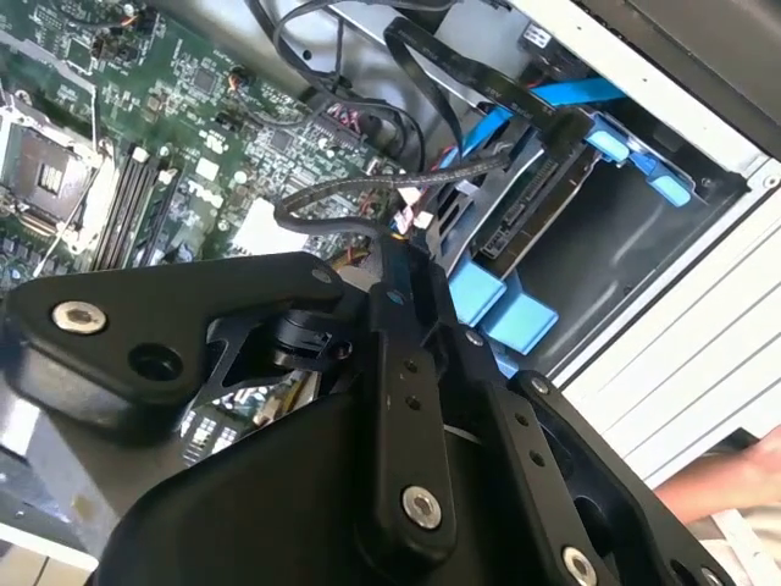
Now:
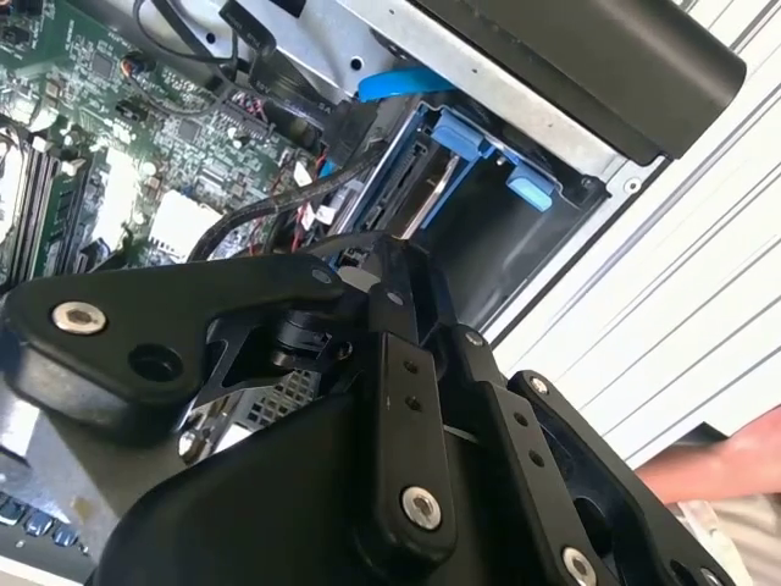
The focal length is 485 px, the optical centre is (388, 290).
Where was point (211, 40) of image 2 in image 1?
[308, 57]
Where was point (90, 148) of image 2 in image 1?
[184, 158]
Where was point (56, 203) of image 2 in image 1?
[150, 211]
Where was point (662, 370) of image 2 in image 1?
[713, 370]
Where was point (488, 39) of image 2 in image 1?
[661, 52]
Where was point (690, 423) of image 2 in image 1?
[738, 422]
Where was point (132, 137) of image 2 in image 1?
[224, 147]
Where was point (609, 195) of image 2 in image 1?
[749, 190]
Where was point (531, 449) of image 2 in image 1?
on the gripper
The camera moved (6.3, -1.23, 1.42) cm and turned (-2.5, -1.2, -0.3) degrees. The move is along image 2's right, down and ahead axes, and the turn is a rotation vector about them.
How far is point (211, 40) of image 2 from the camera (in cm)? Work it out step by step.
Match in image 1: (308, 57)
Lens distortion: small
With the camera's turn undone = (308, 57) rotated by (2.5, 1.2, 0.3) degrees = (318, 31)
Shift in x = 318 - 211 = 107 px
Pixels from centre = 318 - 388 = -70 px
Depth = (focal length × move right - pixels from centre × move ahead) / shift = (485 × 6.3 - (-70) × 1.42) / 107 = (3055.5 - (-99.4)) / 107 = 3154.9 / 107 = 29.5 cm
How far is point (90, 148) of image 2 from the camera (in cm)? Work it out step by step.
Match in image 1: (184, 158)
Lens distortion: small
With the camera's turn undone = (184, 158) rotated by (2.5, 1.2, 0.3) degrees = (194, 135)
Shift in x = 194 - 90 = 104 px
Pixels from centre = 194 - 388 = -194 px
Depth = (focal length × move right - pixels from centre × move ahead) / shift = (485 × 6.3 - (-194) × 1.42) / 104 = (3055.5 - (-275.48)) / 104 = 3330.98 / 104 = 32.0 cm
